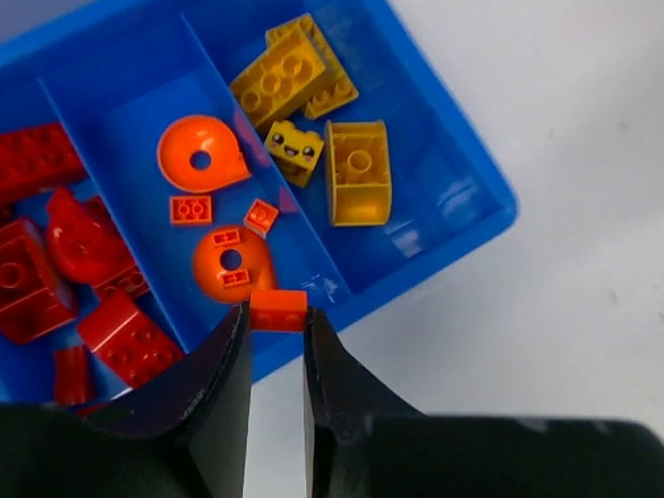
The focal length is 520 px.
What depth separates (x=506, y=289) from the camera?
1.100 ft

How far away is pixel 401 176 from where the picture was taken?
1.087 feet

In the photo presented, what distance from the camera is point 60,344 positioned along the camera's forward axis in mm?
283

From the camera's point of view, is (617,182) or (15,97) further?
(617,182)

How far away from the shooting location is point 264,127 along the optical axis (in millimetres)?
307

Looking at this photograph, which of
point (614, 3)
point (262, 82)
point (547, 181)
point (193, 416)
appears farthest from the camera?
point (614, 3)

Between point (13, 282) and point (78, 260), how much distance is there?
0.109 feet

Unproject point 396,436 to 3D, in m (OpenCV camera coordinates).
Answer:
(0.004, 0.012, 0.033)

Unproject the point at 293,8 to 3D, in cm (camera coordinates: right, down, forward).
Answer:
(-2.5, -15.3, 32.9)

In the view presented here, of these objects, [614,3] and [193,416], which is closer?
[193,416]

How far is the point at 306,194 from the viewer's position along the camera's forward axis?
31.9 cm

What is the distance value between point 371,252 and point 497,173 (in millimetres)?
94

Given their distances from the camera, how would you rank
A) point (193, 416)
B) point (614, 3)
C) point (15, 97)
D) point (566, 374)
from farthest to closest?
point (614, 3) > point (566, 374) > point (15, 97) > point (193, 416)

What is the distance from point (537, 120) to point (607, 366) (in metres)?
0.17

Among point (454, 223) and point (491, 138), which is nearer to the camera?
point (454, 223)

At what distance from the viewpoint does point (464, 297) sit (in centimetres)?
33.1

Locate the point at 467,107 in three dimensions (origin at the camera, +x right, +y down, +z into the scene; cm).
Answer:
(9.2, -9.6, 35.7)

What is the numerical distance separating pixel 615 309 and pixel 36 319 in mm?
348

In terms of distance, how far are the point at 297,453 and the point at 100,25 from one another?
0.25m

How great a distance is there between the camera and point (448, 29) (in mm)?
367

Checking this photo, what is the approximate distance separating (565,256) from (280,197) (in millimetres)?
192

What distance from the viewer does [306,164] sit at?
0.969ft

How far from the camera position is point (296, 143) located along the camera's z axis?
0.974 feet
